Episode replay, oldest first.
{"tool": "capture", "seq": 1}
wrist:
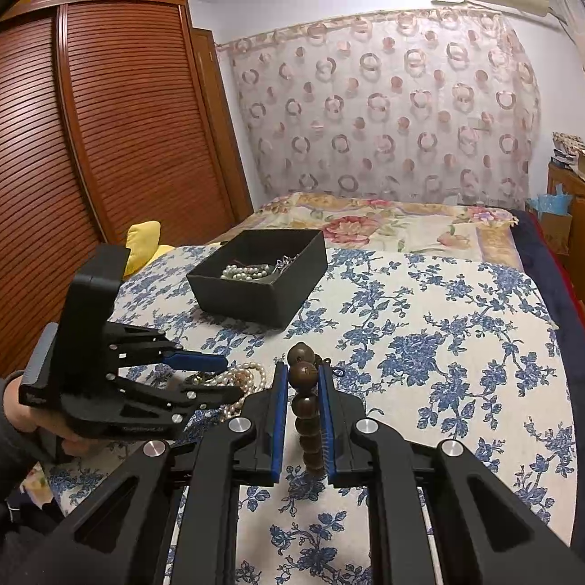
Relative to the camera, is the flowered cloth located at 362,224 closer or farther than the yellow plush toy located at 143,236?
farther
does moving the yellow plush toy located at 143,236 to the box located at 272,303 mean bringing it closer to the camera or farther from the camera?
closer
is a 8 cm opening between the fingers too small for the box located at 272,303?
yes
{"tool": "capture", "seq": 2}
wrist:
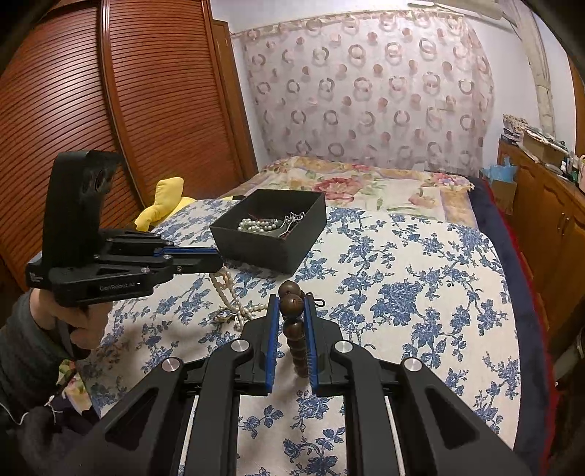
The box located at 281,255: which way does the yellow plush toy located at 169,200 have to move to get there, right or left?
right
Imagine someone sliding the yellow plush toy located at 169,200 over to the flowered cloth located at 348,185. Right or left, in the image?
right
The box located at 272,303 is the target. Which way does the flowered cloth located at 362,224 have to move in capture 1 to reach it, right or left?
left
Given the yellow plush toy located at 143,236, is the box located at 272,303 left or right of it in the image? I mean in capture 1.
right
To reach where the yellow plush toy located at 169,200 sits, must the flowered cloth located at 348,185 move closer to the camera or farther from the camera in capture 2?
closer
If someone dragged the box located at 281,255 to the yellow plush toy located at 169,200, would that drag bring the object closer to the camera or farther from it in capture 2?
farther
